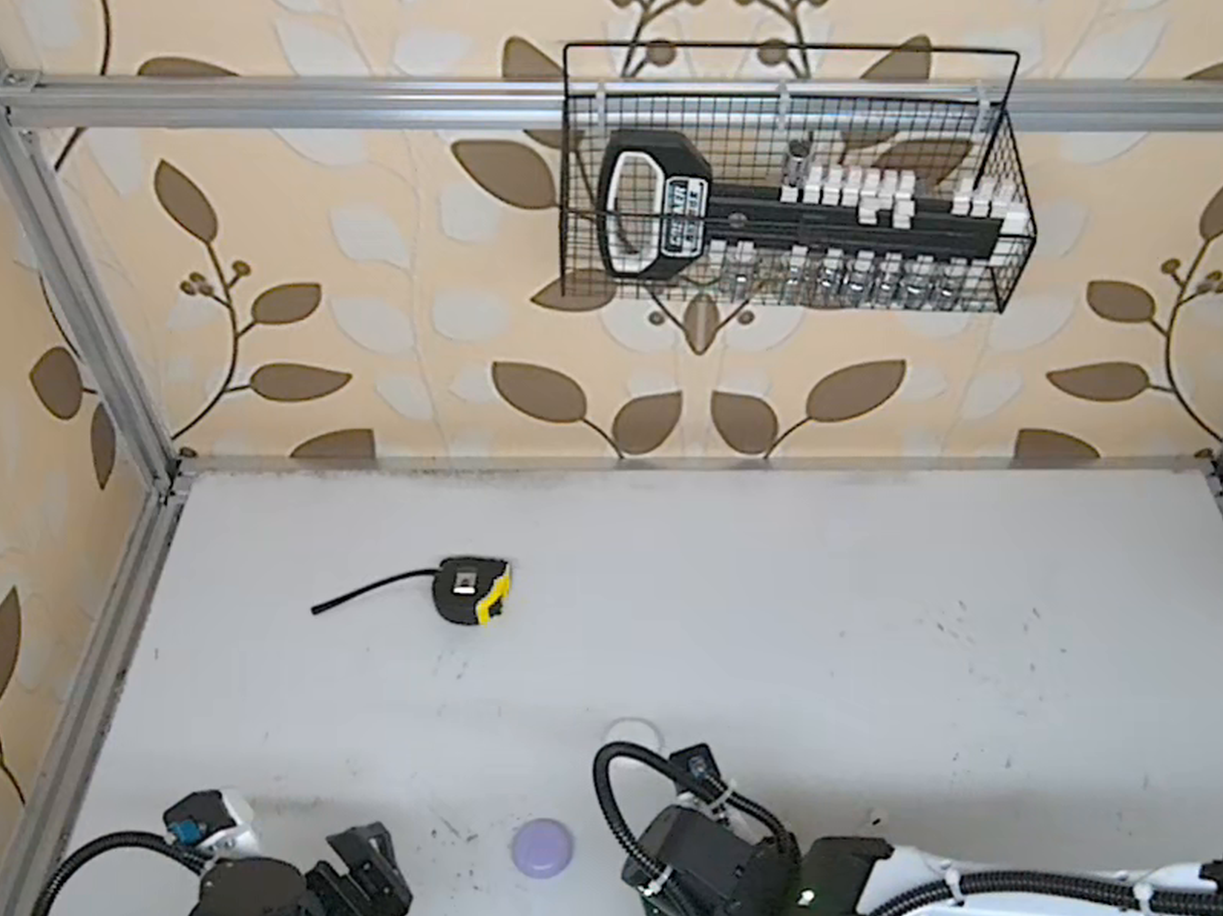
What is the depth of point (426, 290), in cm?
109.1
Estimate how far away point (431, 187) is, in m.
1.009
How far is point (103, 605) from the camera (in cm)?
117.1
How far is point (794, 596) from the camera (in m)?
1.106
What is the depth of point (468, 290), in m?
1.089
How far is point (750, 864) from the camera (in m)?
0.667
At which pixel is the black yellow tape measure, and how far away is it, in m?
(463, 590), 1.080 m
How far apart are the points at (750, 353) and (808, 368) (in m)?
0.065
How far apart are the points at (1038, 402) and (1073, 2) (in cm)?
41.0
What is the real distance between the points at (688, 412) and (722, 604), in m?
0.236
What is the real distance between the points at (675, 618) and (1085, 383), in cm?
50.4
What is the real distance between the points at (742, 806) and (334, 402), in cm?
67.9
